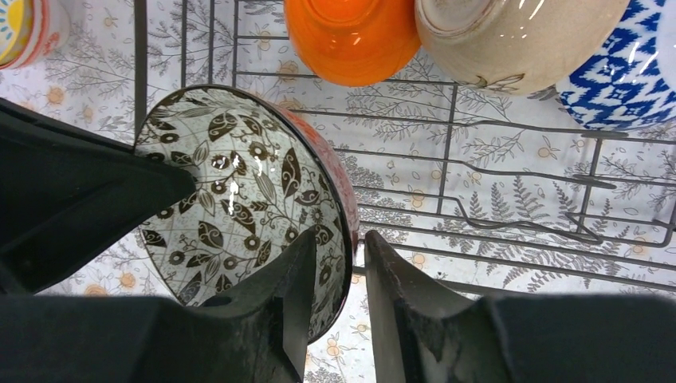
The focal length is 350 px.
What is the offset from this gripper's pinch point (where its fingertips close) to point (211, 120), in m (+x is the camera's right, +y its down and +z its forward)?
(-0.059, -0.053, 0.009)

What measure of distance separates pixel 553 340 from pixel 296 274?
0.239 feet

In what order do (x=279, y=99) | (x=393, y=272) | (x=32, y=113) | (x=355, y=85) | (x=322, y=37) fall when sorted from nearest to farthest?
(x=393, y=272) → (x=32, y=113) → (x=322, y=37) → (x=355, y=85) → (x=279, y=99)

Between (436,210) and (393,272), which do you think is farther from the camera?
(436,210)

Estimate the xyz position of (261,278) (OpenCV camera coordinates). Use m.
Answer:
(-0.021, 0.022, 0.092)

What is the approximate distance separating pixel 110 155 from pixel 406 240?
24.6 centimetres

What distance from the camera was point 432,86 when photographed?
0.294 metres

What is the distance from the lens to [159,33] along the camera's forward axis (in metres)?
0.339

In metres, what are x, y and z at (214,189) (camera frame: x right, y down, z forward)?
(-0.067, -0.003, 0.182)

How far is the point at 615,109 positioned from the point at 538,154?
0.088 metres

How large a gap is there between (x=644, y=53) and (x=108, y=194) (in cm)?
26.6

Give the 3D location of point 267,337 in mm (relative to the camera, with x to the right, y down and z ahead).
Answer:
(-13, 25, 60)

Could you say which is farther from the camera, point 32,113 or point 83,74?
point 83,74

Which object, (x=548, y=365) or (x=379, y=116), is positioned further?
(x=379, y=116)

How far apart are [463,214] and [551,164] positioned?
81mm

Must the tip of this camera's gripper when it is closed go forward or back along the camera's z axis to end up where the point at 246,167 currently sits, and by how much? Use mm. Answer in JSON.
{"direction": "forward", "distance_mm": 27}

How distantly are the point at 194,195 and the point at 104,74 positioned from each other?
11.09 inches

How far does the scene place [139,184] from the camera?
5.98 inches

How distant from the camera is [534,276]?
0.302 metres

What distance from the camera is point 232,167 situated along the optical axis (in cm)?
17.7

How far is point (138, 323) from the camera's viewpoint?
0.032 meters

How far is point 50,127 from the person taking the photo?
13.1cm

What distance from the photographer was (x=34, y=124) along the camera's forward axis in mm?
125

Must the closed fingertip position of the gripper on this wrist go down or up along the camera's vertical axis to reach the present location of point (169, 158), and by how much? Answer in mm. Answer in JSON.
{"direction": "up", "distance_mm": 36}

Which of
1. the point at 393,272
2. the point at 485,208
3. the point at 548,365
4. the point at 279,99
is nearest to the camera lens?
the point at 548,365

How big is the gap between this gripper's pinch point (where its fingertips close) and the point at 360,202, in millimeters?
176

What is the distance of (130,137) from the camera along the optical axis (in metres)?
0.367
